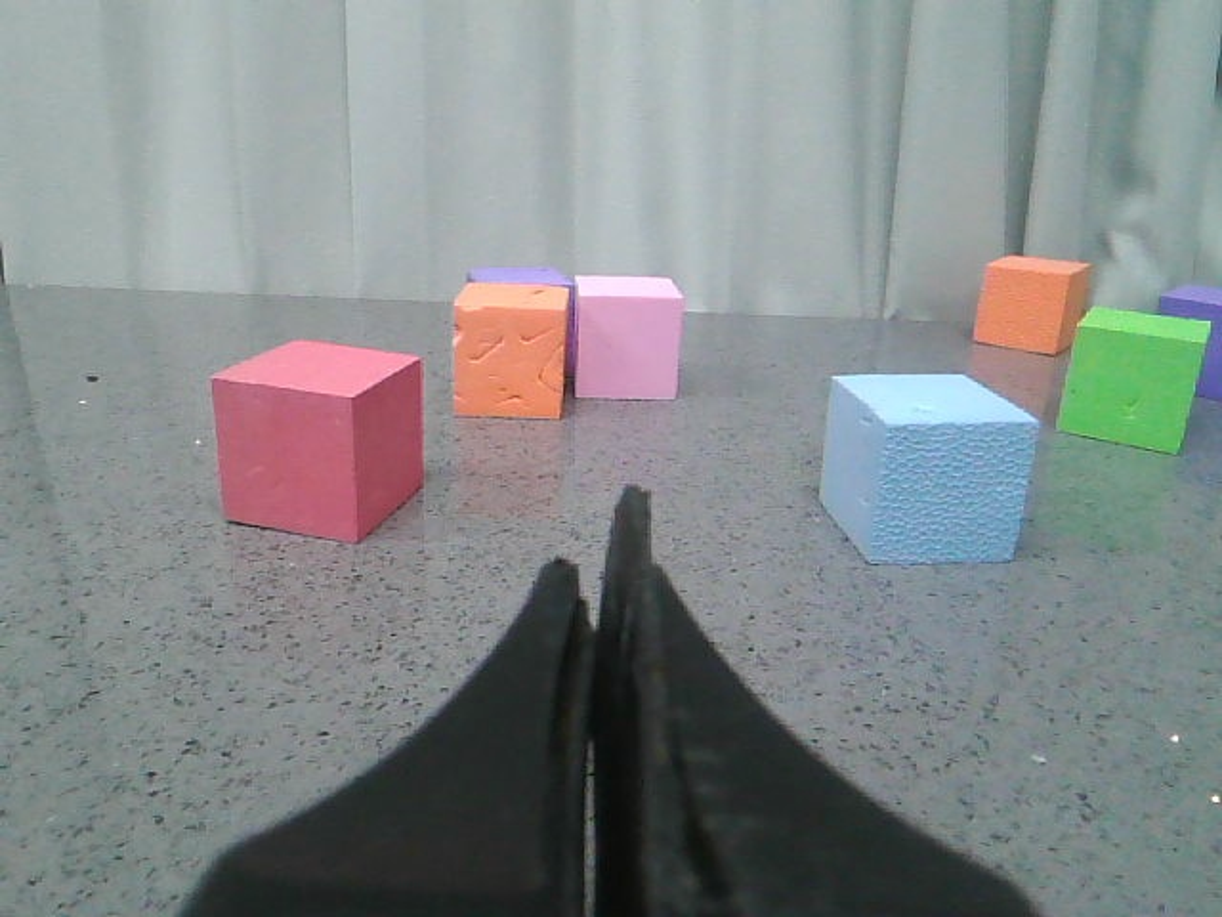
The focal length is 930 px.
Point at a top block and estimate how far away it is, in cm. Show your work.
Pixel: (1033, 297)
Opposite edges: (1025, 349), (1038, 258)
Apparent size = sqrt((1038 - 1025)^2 + (349 - 258)^2) = 92 px
Actual size ≈ 6.7 cm
Distance = focal length * actual size / apparent size = 930 * 6.7 / 92 = 67.7 cm
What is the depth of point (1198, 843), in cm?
23.2
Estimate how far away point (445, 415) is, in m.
0.513
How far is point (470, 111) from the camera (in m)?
0.742
